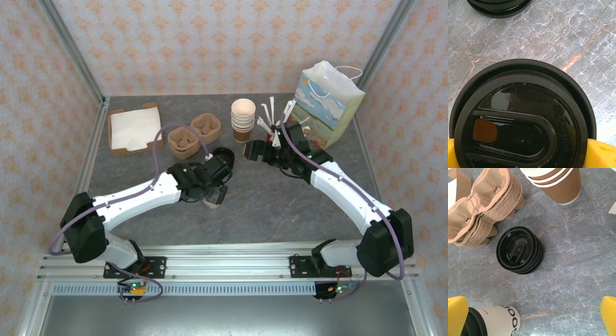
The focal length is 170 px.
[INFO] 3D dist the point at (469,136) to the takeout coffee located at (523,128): 2.9 cm
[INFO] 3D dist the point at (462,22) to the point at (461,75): 6.9 cm
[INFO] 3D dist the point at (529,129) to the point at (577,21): 17.3 cm
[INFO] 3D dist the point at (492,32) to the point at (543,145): 16.7 cm
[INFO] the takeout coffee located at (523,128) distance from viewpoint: 8.8 cm
